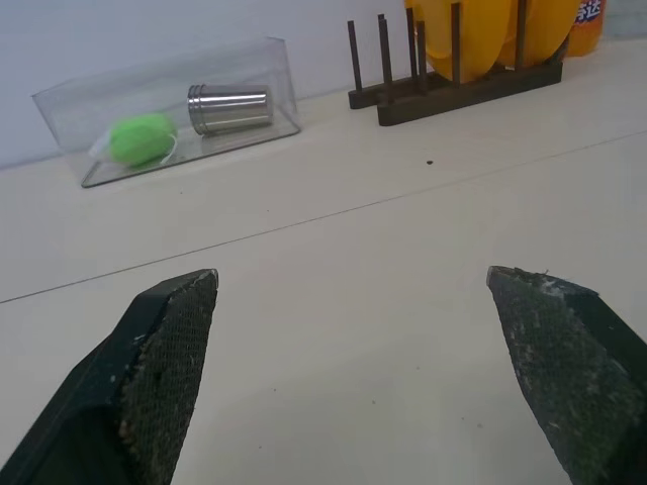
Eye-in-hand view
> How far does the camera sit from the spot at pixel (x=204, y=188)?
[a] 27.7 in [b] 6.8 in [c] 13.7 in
c
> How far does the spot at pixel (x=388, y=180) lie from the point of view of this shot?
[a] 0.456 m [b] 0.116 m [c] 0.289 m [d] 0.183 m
c
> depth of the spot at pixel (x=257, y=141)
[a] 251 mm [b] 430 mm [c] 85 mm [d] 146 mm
b
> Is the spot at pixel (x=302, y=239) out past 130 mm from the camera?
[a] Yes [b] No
a
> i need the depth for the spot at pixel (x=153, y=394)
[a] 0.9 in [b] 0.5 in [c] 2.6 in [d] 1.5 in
c
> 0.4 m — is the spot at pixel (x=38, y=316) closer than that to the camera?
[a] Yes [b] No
a
